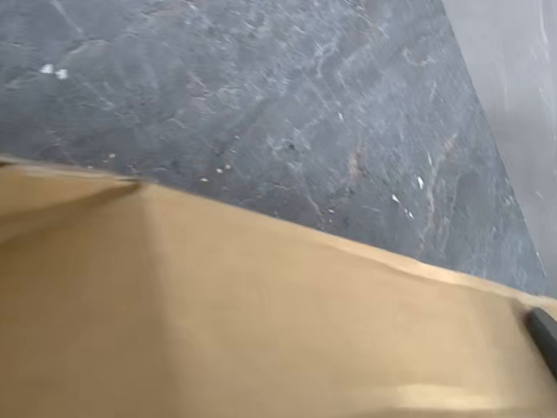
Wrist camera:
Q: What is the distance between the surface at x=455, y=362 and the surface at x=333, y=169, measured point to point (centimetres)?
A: Approximately 27.2 cm
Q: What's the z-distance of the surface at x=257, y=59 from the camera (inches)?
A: Approximately 14.1 in
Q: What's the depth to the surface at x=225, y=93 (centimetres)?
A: Approximately 33.2 cm
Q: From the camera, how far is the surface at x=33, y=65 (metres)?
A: Approximately 0.252 m
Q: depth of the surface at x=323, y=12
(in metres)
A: Approximately 0.419 m
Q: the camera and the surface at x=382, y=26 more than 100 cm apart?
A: Nope
